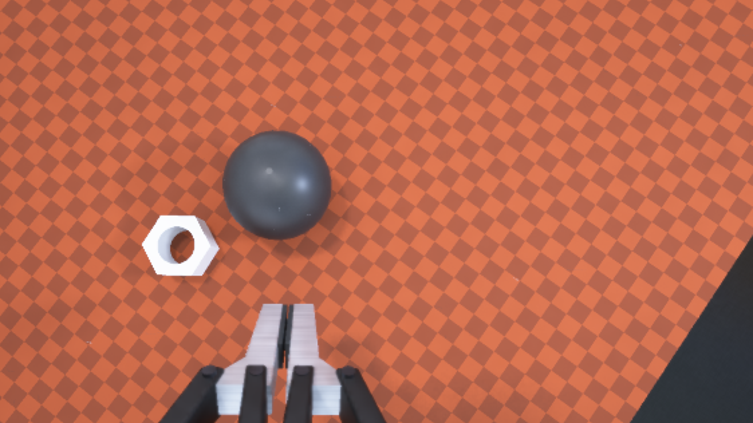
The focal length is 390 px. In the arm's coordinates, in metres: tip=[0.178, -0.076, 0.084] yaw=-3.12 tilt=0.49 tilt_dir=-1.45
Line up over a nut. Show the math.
Nut: at (165, 238)
Where the gripper would land: (303, 303)
Error right in the picture ≈ -0.094 m
Error up in the picture ≈ 0.042 m
Picture right, in the arm's axes = (cos(yaw), sin(yaw)) = (cos(-3.12), sin(-3.12)) = (-1.000, -0.022)
Picture up, in the arm's axes = (-sin(yaw), cos(yaw)) = (0.022, -1.000)
Move = error right × picture right + error up × picture up = -0.094 × (-1.000, -0.022) + 0.042 × (0.022, -1.000) = (0.095, -0.040) m
Target = tip + move = (0.178, -0.076) + (0.095, -0.040) = (0.273, -0.116) m
Length of the move = √(0.095² + (-0.040)²) = 0.103 m
Lined up before moving (within 0.02 m)? 0.103 ≥ 0.02, so no
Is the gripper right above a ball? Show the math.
Ball: at (276, 185)
Where the gripper would land: (303, 303)
Error right in the picture ≈ -0.012 m
Error up in the picture ≈ 0.066 m
Picture right, in the arm's axes = (cos(yaw), sin(yaw)) = (cos(-3.12), sin(-3.12)) = (-1.000, -0.022)
Picture up, in the arm's axes = (-sin(yaw), cos(yaw)) = (0.022, -1.000)
Move = error right × picture right + error up × picture up = -0.012 × (-1.000, -0.022) + 0.066 × (0.022, -1.000) = (0.013, -0.066) m
Target = tip + move = (0.178, -0.076) + (0.013, -0.066) = (0.191, -0.142) m
Length of the move = √(0.013² + (-0.066)²) = 0.067 m
Lined up (within 0.02 m)? 0.067 ≥ 0.02, so no
